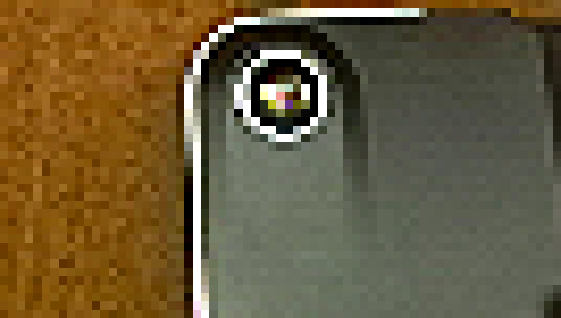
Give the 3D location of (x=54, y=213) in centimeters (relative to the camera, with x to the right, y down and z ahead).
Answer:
(-19.8, 5.0, 71.0)

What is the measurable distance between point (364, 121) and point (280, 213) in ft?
0.250

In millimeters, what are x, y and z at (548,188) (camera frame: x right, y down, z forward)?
(167, 18, 457)

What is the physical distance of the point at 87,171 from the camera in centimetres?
71.7

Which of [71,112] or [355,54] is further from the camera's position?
[71,112]

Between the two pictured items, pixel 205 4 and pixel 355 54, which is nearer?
pixel 355 54

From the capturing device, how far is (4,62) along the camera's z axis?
0.725 meters

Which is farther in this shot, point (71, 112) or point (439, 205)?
point (71, 112)

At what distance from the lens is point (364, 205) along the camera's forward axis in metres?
0.451

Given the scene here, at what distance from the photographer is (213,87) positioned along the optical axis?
46.0 centimetres

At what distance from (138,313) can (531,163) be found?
399 mm

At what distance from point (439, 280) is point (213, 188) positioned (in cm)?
14.4

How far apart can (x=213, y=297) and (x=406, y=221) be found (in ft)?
0.397

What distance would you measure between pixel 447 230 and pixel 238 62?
0.524 ft

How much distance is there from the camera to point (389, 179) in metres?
0.455

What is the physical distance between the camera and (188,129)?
0.456m

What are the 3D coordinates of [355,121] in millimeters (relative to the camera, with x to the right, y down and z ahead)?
(46, -23, 462)

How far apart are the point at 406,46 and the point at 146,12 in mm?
339

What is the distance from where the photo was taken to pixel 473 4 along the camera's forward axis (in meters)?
0.777

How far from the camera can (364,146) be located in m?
0.459

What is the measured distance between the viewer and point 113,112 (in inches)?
28.59
